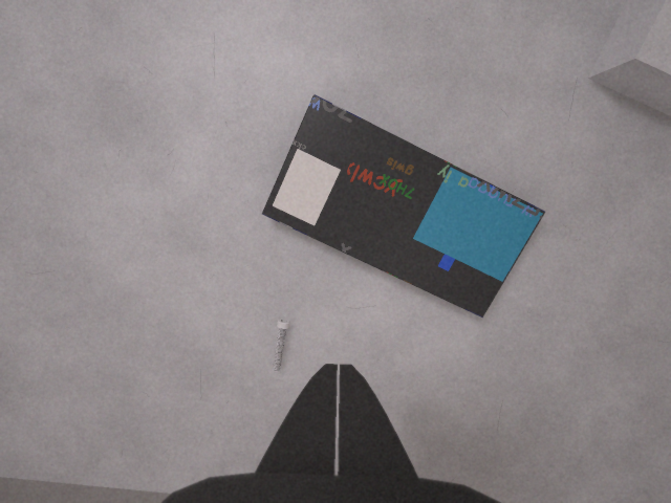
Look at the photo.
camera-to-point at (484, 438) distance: 287 mm
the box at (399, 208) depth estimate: 230 mm
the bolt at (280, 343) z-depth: 264 mm
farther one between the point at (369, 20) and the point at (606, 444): the point at (606, 444)
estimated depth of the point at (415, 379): 277 mm
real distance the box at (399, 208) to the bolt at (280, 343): 134 mm
